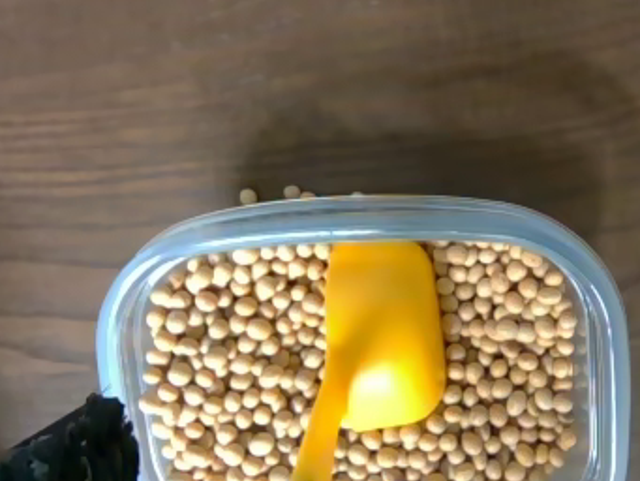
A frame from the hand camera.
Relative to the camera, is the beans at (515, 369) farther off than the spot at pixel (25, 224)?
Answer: Nope
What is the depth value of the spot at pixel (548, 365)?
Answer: 193 millimeters
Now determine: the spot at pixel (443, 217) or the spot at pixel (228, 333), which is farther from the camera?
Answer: The spot at pixel (228, 333)
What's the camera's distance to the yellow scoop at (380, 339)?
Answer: 181 millimeters
